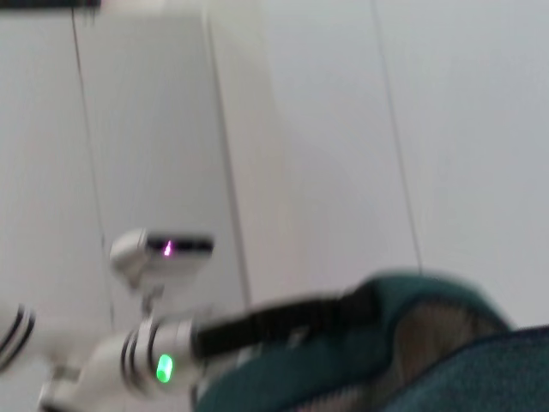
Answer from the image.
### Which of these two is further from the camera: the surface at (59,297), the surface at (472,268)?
The surface at (59,297).

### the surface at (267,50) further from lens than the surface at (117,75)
No.

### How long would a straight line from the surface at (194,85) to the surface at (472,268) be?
1.0 metres.

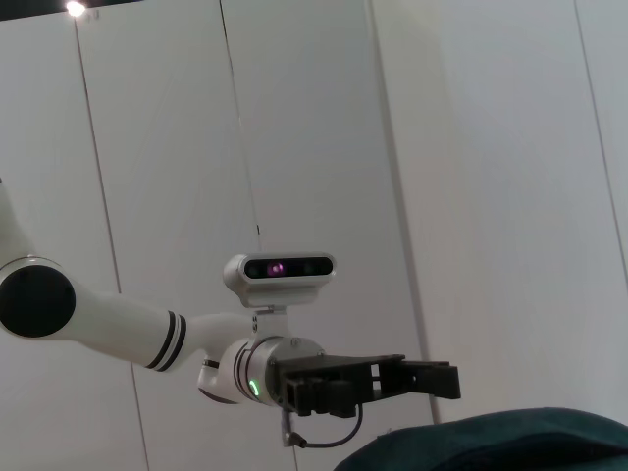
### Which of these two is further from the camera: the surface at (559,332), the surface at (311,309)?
The surface at (311,309).

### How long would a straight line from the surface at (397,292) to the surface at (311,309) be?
0.2 metres.

